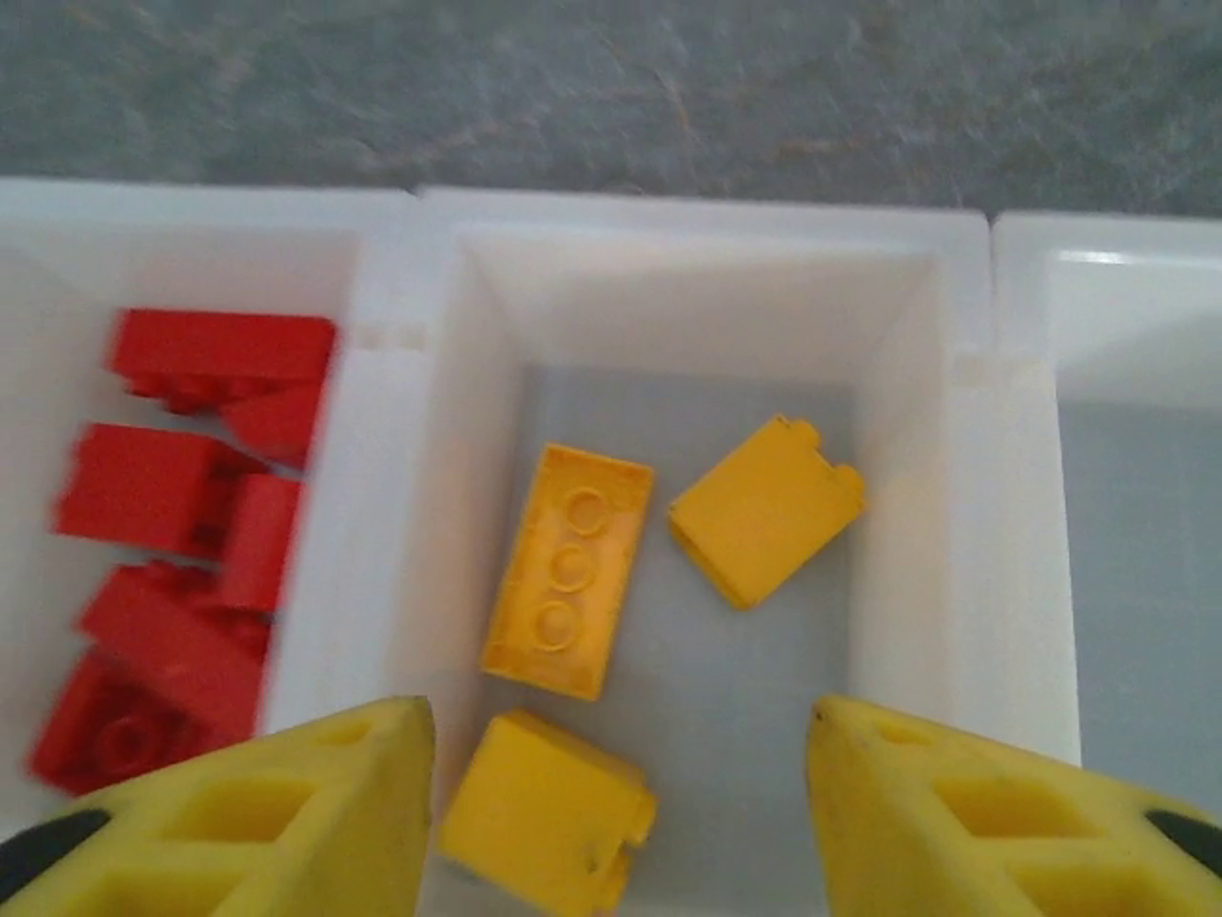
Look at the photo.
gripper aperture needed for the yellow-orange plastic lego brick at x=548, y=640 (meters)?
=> About 0.031 m
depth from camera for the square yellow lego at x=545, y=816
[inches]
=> About 6.6 in
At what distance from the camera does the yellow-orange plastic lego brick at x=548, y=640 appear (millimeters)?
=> About 193 mm
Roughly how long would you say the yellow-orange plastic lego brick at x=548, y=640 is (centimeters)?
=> About 6.2 cm
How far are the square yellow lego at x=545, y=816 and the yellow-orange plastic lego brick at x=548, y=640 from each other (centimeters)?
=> About 4.2 cm
